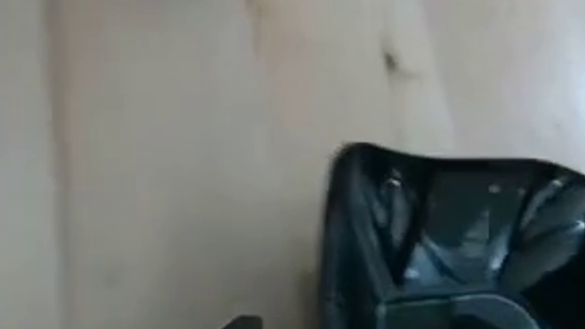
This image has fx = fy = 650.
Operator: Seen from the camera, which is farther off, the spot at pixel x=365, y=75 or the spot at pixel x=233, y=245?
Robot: The spot at pixel x=365, y=75
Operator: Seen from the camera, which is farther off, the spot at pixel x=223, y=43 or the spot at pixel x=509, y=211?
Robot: The spot at pixel x=223, y=43
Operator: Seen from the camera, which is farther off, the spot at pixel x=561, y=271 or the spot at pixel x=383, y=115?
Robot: The spot at pixel x=383, y=115
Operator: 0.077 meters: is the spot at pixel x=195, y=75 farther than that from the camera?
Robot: Yes
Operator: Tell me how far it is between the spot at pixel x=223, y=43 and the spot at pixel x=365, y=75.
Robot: 0.034 meters
